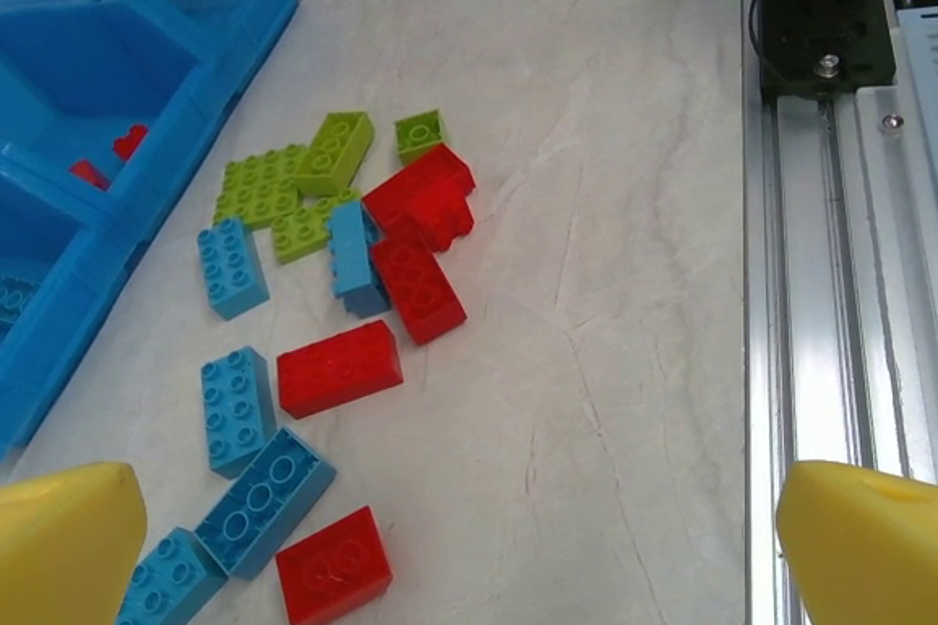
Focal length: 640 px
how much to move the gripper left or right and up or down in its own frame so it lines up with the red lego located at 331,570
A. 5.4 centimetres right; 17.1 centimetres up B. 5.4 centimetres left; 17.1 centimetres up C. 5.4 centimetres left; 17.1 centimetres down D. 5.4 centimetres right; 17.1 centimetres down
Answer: C.
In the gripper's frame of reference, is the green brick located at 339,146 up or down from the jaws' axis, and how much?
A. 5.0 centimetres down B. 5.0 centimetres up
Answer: A.
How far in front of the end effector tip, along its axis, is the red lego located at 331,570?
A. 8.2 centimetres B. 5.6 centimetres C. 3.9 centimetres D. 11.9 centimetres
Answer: D.
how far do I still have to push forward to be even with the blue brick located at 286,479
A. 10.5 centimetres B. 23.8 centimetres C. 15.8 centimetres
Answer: C.
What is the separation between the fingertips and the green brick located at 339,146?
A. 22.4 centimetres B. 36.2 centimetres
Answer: B.
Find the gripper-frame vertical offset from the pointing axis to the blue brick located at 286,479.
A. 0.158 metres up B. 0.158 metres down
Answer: B.
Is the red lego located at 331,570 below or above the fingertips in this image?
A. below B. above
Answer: A.
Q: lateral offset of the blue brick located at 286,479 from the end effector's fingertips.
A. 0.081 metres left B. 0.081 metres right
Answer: A.
